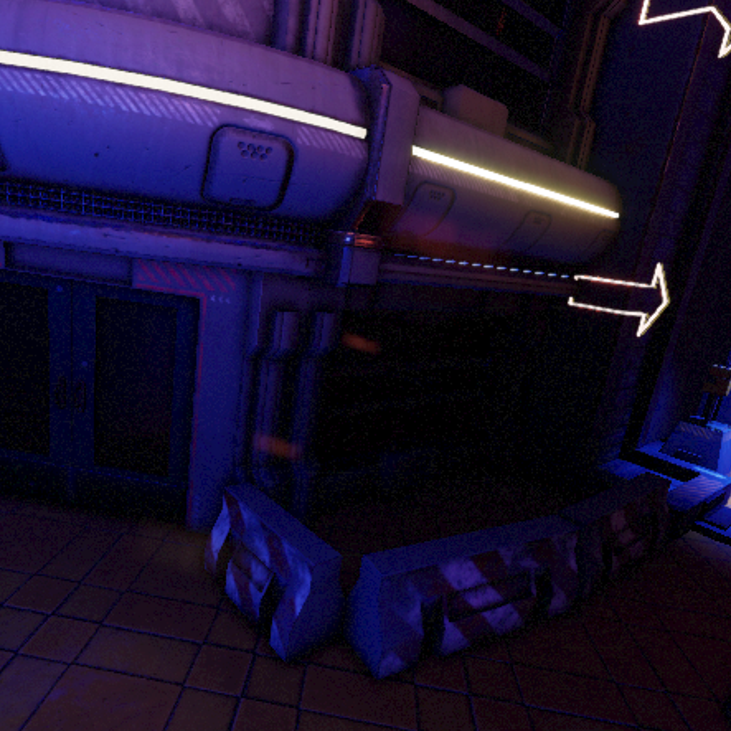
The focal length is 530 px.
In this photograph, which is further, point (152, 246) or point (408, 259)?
point (408, 259)

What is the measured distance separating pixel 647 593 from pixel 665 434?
23.7ft

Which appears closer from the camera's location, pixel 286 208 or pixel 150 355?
pixel 286 208

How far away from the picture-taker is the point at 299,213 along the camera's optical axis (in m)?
4.54

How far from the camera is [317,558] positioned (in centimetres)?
418

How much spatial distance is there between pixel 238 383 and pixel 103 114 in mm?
2677

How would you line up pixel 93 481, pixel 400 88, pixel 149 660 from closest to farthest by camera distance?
pixel 149 660 → pixel 400 88 → pixel 93 481

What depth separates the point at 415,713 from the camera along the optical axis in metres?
3.94

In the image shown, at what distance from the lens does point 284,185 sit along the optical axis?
423cm

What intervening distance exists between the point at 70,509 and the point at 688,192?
10037 millimetres

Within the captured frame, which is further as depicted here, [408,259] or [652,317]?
[652,317]

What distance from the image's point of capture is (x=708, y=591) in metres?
6.42

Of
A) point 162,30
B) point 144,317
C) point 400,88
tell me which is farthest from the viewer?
point 144,317

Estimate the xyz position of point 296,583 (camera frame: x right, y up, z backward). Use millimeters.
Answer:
(-585, -1801, -4248)

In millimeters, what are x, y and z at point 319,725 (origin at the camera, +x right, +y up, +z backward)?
(-343, -2595, -3679)

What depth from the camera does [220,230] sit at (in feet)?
14.5

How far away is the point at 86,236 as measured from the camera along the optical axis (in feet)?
13.1

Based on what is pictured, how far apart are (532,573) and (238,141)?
15.2 feet

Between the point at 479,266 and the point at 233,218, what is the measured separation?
3.39m

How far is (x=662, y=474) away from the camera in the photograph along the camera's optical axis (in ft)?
31.6

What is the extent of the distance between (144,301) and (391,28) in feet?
13.0

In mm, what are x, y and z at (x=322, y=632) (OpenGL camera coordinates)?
(-379, -2278, -4381)

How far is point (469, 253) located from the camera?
258 inches
